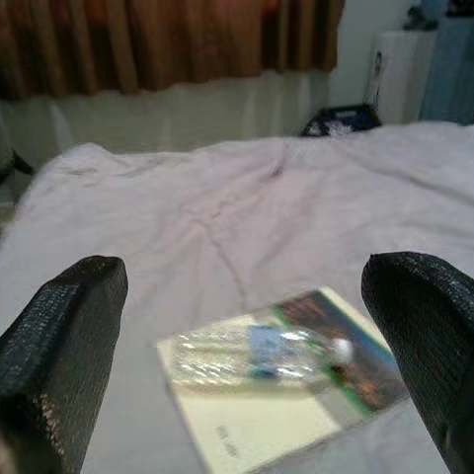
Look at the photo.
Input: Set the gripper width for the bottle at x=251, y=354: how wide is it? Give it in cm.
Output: 6.7 cm
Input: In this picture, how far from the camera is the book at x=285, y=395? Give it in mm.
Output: 456 mm
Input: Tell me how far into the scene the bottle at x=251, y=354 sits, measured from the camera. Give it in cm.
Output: 48.7 cm
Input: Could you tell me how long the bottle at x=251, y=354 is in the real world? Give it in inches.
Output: 8.6 in
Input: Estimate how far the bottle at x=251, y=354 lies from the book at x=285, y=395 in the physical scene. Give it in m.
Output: 0.062 m
